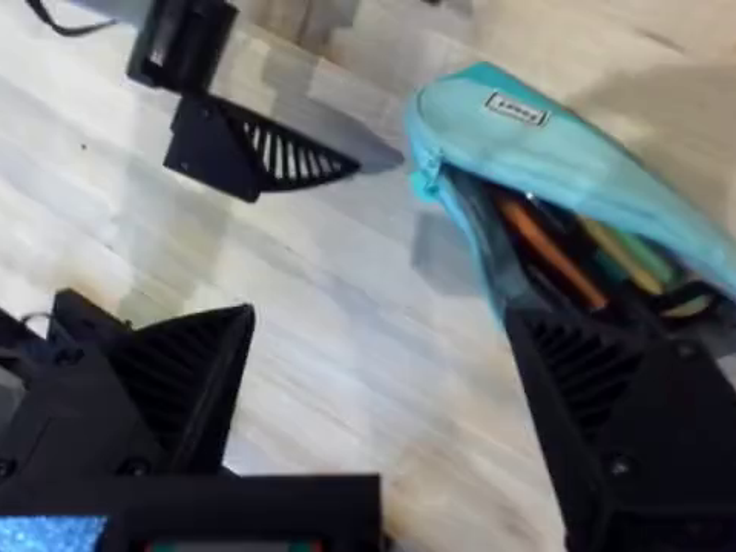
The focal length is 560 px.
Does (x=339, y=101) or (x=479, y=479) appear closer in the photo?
(x=339, y=101)

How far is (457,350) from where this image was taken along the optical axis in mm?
401

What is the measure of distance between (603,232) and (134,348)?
0.258 m

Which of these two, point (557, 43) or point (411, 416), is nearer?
point (557, 43)

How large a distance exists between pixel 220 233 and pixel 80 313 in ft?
0.580

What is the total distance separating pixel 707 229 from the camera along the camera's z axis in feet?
0.842

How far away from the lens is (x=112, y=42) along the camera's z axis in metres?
0.446

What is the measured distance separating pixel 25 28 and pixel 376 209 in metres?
0.349

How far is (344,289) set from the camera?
422mm

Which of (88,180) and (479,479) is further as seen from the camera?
(88,180)

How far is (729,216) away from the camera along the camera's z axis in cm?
31.8

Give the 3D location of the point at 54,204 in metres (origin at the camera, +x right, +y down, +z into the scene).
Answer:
(-0.286, -0.065, 0.512)

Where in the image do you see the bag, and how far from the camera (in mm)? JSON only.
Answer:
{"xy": [611, 169], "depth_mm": 268}

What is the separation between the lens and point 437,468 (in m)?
0.431

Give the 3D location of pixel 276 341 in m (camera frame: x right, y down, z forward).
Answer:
(-0.074, 0.053, 0.458)

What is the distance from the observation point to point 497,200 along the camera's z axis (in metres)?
0.331

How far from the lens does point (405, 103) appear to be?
37.1 centimetres

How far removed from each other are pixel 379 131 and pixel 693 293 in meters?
0.216
